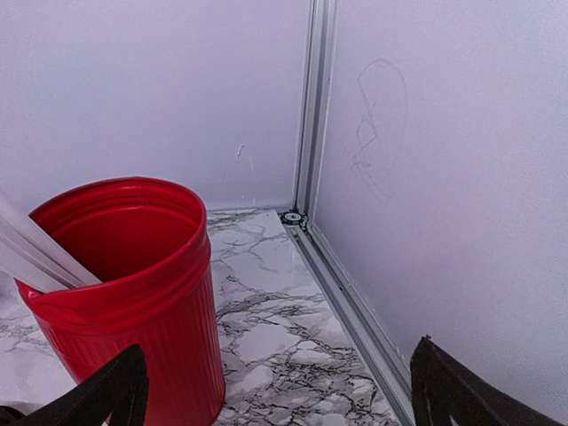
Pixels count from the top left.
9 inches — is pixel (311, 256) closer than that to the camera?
Nope.
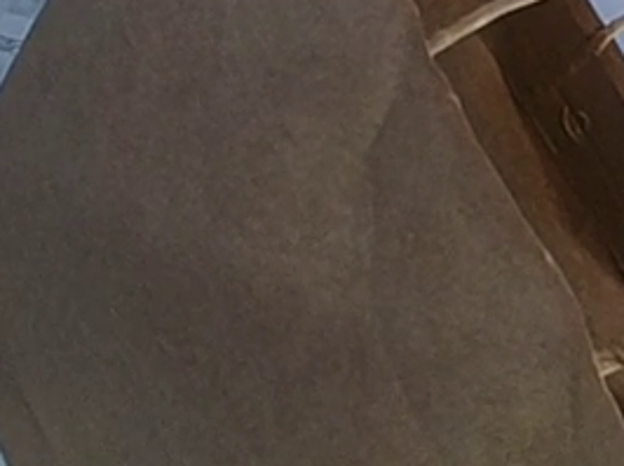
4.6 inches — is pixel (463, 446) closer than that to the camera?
Nope.
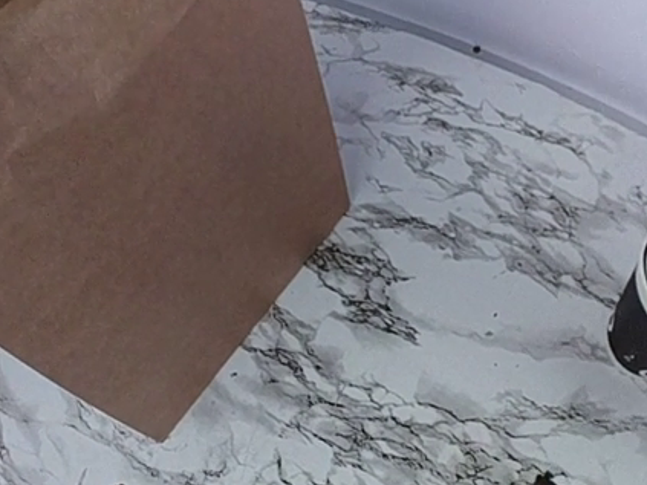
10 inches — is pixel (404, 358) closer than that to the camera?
Nope.
